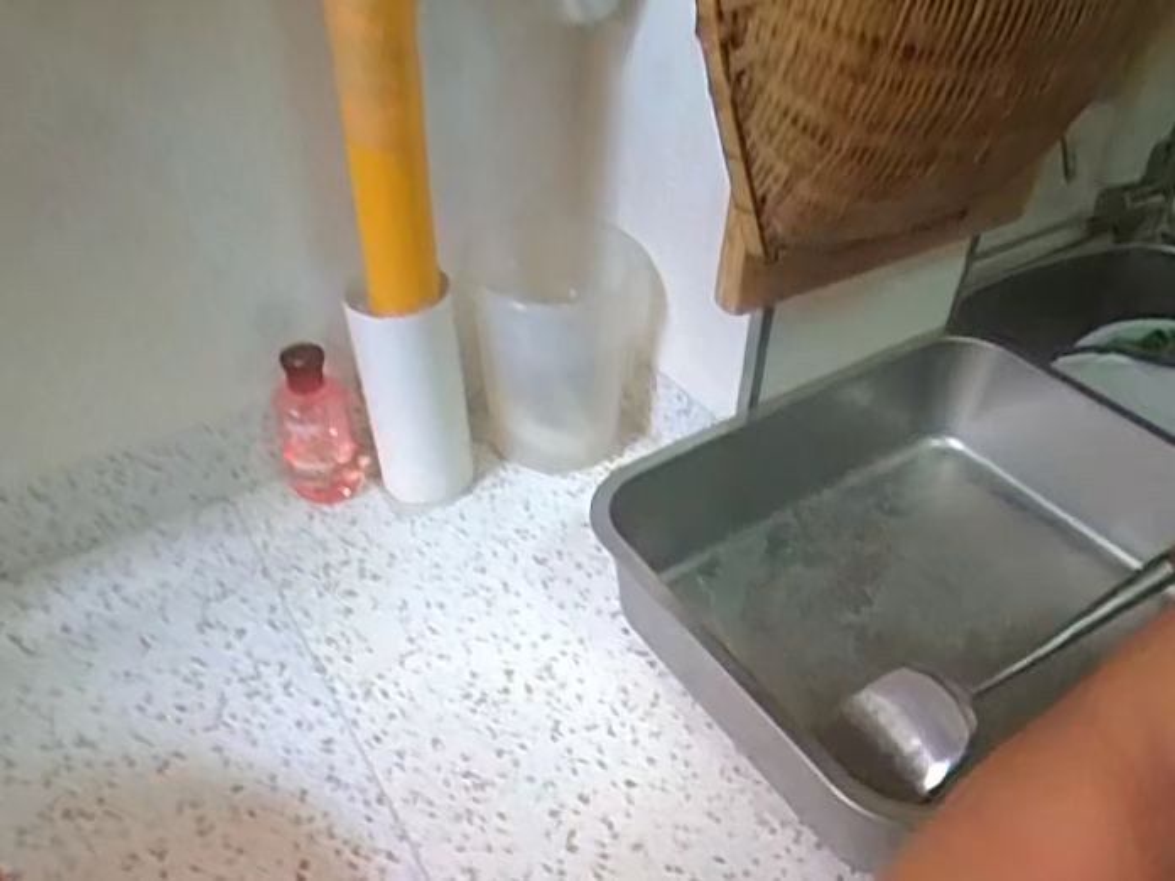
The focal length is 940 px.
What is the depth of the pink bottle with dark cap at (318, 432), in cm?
71.4
